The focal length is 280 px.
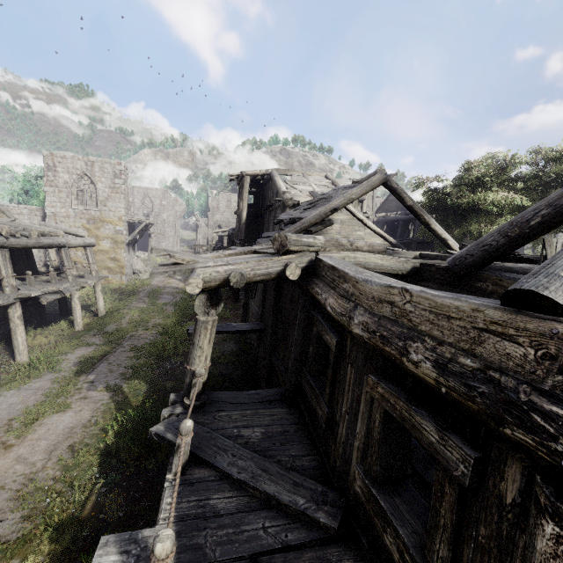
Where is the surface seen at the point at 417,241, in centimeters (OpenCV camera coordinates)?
(1265, -373, 2620)

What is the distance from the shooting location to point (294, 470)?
4.24 metres

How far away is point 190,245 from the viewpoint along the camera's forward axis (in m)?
53.8

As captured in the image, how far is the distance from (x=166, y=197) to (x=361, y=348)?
171 ft

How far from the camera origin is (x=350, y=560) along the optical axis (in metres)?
3.10

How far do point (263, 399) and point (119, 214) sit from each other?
26306 millimetres

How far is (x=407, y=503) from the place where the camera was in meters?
2.81

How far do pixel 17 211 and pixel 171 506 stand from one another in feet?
105

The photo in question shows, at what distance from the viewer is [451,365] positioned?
2137 millimetres

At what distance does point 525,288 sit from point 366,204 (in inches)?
884

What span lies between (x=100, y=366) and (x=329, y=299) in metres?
11.0

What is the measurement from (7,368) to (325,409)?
1331cm

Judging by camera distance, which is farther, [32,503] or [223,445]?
[32,503]

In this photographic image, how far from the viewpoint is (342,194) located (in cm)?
1197

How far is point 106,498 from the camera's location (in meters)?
5.86

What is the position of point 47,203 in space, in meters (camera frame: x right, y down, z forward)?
(-20.12, -6.71, 24.25)

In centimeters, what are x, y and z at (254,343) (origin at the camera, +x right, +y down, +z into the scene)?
(-114, 264, 1199)

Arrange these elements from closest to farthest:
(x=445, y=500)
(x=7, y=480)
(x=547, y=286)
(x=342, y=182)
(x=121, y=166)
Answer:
(x=547, y=286), (x=445, y=500), (x=7, y=480), (x=342, y=182), (x=121, y=166)

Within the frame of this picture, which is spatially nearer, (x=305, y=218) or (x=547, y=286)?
(x=547, y=286)

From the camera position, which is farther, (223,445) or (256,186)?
(256,186)

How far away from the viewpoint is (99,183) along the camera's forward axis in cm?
2522

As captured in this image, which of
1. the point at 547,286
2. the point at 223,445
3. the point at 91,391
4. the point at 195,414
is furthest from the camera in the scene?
the point at 91,391

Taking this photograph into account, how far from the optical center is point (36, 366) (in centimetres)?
1043
